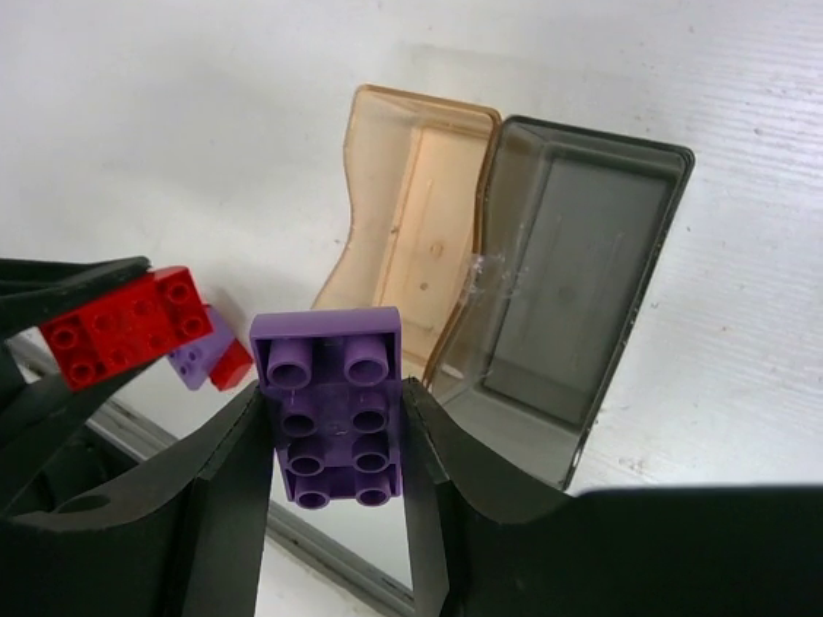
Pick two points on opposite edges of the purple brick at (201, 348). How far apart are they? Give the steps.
Real size ≈ 5.4 cm
Edge pixels: (180, 377), (224, 320)
Size in pixels = √((224 - 180)² + (377 - 320)²) = 72 px
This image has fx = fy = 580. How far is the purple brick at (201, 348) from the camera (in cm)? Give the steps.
Distance = focal length · real size / size in pixels = 580 · 5.4 / 72 = 43.5 cm
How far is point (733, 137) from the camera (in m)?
0.261
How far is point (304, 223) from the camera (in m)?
0.400
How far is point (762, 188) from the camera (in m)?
0.259
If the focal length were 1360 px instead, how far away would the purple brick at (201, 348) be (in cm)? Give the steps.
Distance = focal length · real size / size in pixels = 1360 · 5.4 / 72 = 102.0 cm
